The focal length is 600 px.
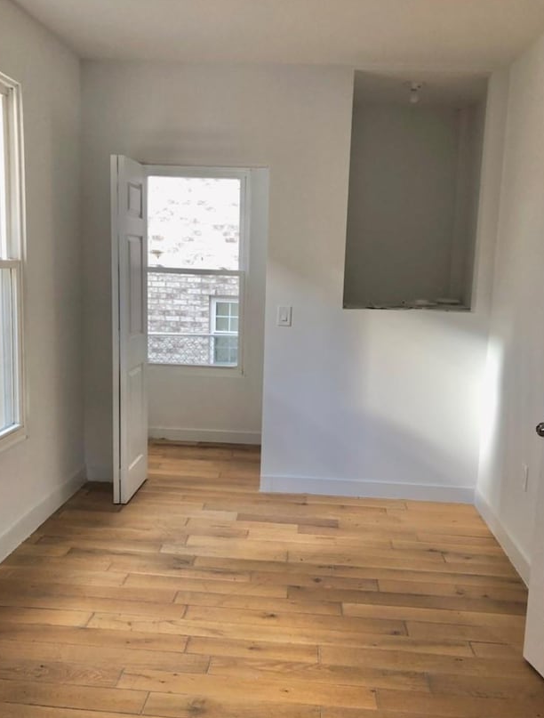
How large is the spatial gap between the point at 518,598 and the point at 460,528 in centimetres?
71

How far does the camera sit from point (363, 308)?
3.65m

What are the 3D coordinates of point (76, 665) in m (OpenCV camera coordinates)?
(-0.69, 1.09, 2.13)

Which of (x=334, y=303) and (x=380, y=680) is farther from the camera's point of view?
(x=334, y=303)

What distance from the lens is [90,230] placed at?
3.66 metres

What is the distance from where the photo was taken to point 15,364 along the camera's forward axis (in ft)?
9.51

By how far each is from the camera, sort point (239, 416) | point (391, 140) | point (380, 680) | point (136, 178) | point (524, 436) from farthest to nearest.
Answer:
point (239, 416), point (391, 140), point (136, 178), point (524, 436), point (380, 680)

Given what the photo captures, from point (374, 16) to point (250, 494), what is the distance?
270cm

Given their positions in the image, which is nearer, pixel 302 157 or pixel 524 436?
pixel 524 436

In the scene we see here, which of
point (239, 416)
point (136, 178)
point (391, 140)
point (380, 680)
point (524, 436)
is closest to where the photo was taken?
point (380, 680)

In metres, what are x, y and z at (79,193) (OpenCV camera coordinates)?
(-1.16, -1.00, 3.59)

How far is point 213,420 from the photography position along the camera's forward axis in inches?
192

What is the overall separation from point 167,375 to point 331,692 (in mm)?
3171

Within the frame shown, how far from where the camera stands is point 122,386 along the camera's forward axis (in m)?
3.39

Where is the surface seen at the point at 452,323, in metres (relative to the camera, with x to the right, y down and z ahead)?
(1.09, -0.21, 3.59)

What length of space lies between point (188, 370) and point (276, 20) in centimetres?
276

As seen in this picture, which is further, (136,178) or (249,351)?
(249,351)

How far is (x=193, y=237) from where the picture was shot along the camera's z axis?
15.5ft

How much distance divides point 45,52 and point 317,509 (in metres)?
2.90

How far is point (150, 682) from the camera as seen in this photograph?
2.06 meters

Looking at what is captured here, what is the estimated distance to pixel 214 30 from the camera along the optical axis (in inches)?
116

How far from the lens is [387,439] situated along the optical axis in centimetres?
371

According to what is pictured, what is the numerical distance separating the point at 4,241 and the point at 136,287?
0.85 m
